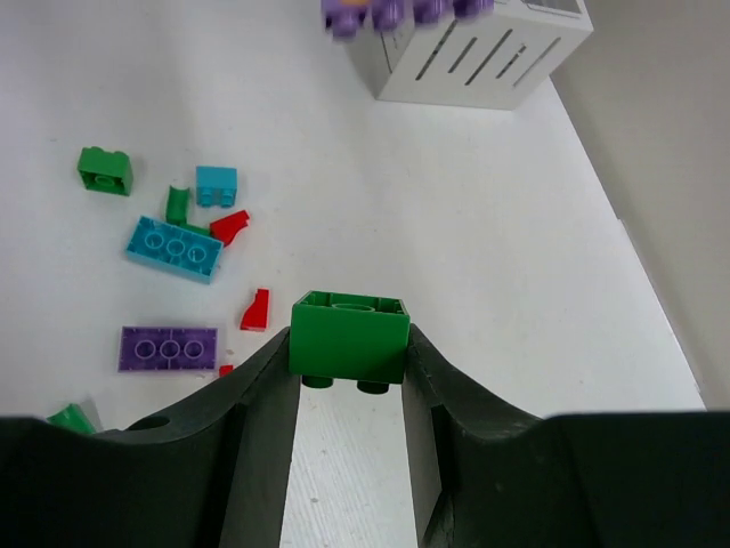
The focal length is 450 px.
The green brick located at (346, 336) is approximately 3.2 cm in width.
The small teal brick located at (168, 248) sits 34.0 cm from the camera.
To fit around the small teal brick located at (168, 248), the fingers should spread 3.5 cm.
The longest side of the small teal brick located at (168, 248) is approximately 6.3 cm.
